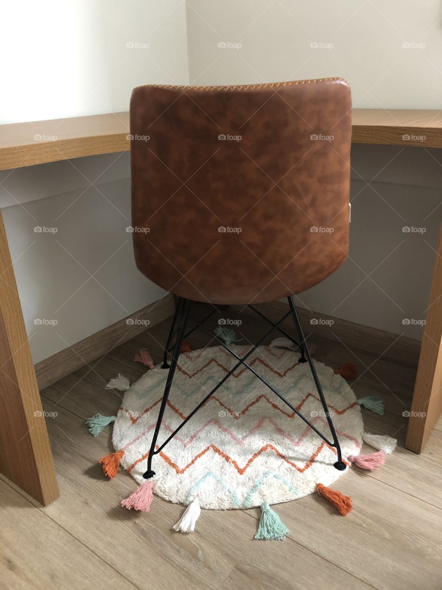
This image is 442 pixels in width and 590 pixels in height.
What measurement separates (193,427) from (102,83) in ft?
3.70

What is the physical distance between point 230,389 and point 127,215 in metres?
0.74

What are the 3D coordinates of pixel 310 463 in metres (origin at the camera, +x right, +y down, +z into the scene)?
(0.23, 0.43, 1.23)

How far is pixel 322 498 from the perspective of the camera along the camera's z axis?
1143 mm

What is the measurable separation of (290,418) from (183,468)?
349 millimetres

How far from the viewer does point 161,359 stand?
5.60 feet

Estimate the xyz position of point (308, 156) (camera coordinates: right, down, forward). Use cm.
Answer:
(17, -26, 90)

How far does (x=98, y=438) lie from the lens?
53.0 inches

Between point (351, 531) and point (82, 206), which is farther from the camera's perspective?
point (82, 206)

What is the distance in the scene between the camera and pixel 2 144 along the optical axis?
0.92 m

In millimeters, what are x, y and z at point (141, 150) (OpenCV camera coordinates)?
(-162, -296, 976)

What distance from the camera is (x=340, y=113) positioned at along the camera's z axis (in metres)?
0.89

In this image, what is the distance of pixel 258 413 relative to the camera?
4.63 ft

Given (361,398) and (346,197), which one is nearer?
(346,197)

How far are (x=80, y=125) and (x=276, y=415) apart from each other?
976 mm

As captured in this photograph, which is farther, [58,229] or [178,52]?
[178,52]

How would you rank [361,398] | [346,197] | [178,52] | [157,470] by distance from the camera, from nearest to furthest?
[346,197]
[157,470]
[361,398]
[178,52]

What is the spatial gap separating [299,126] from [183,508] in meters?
0.87

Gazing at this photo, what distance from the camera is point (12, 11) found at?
1257mm

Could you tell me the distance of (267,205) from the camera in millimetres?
930

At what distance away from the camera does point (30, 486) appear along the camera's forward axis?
1.15 meters

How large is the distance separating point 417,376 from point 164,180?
31.2 inches

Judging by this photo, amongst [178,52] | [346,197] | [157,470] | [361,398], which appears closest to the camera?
[346,197]
